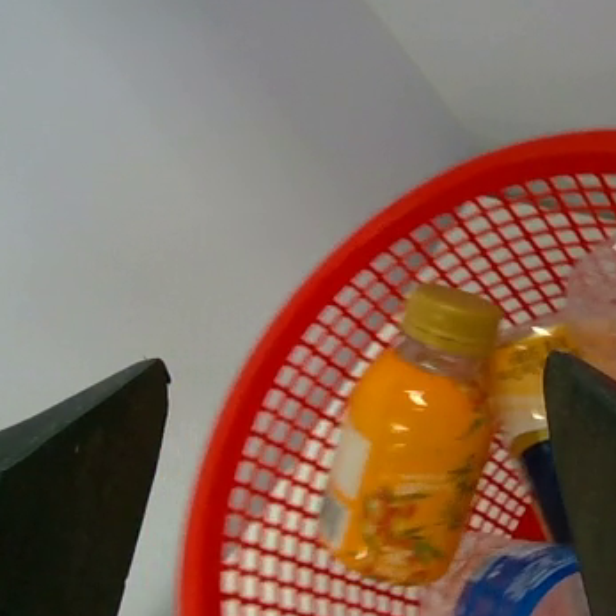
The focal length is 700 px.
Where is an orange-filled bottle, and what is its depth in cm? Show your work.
Location: (414, 446)
Opposite edges: (372, 575), (459, 292)
Apparent span = √((459 - 372)² + (575 - 292)²) = 296 px
Actual span ≈ 11.5 cm
Depth = focal length × actual span / apparent span = 700 × 11.5 / 296 = 27.2 cm
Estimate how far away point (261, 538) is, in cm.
28.1
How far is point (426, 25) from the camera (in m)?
0.546
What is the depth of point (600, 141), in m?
0.263
